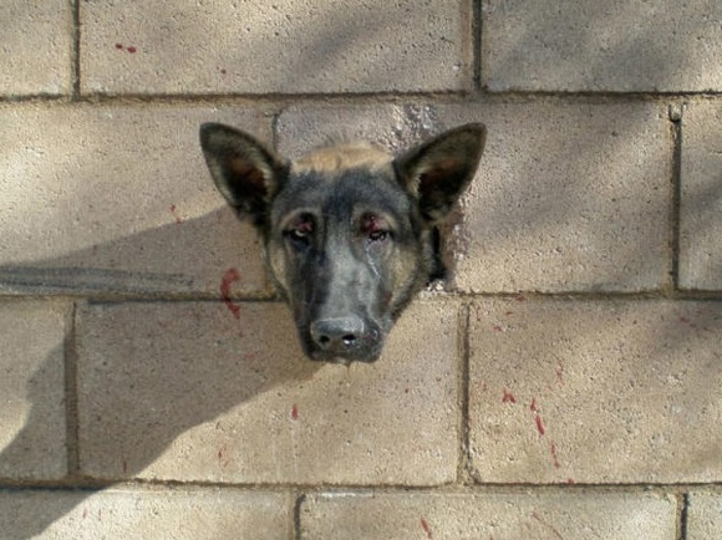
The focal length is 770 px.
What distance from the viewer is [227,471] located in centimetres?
250

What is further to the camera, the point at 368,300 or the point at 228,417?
the point at 228,417

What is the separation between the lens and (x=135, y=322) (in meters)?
2.47

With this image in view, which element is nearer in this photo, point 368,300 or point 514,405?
point 368,300

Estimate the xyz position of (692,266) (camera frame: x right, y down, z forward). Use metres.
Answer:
(1.02, -0.01, 2.38)

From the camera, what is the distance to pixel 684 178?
237 centimetres

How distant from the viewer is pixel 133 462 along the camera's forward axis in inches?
99.0

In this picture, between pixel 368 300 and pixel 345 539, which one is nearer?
pixel 368 300

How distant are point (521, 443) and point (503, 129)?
38.9 inches

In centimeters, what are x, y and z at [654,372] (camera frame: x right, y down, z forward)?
(92, 32, 242)

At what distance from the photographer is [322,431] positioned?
8.13 ft

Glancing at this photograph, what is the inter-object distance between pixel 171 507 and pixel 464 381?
104cm

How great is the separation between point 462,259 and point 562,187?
378 millimetres

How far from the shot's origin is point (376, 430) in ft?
8.09

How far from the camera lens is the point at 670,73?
235cm

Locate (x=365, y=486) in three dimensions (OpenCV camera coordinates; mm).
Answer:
(15, 698, 2484)

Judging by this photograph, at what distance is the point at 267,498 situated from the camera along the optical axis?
2.50 meters

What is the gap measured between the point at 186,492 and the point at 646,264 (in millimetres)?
1638

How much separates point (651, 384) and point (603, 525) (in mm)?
478

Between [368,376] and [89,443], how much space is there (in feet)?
3.08

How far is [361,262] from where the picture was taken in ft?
6.72
